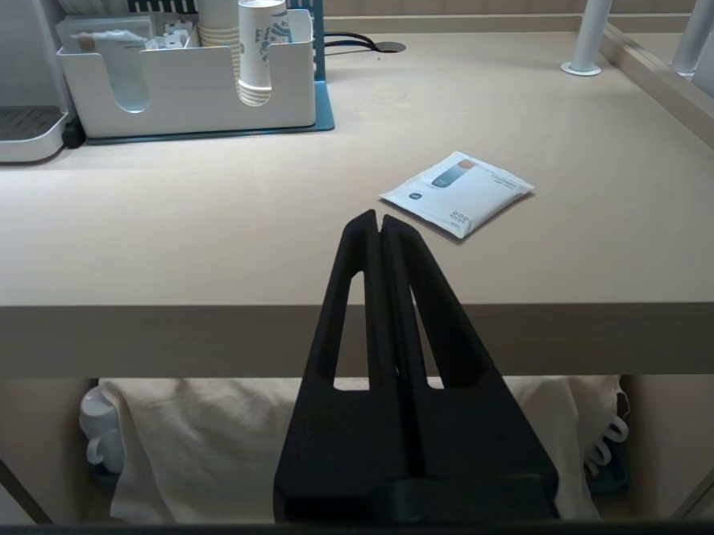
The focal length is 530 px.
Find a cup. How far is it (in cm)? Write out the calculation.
Position in the image: (263, 8)
Endpoints: (239, 42), (290, 40)
Apparent size = sqrt((290 - 239)^2 + (42 - 40)^2) = 51 px
Real size ≈ 5.6 cm
Depth = focal length * real size / apparent size = 530 * 5.6 / 51 = 58.2 cm
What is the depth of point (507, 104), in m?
0.687
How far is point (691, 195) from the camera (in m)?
0.513
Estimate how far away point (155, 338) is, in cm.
43.0
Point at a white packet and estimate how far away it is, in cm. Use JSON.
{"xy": [464, 189], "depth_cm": 51.6}
